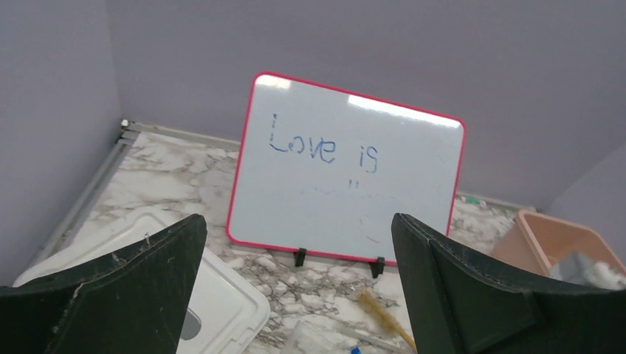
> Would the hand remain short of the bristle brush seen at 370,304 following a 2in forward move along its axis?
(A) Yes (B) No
(A)
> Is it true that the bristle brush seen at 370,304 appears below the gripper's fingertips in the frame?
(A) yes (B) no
(A)
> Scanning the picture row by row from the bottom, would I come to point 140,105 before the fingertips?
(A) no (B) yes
(A)
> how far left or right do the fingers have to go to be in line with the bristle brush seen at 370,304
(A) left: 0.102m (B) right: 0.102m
(B)
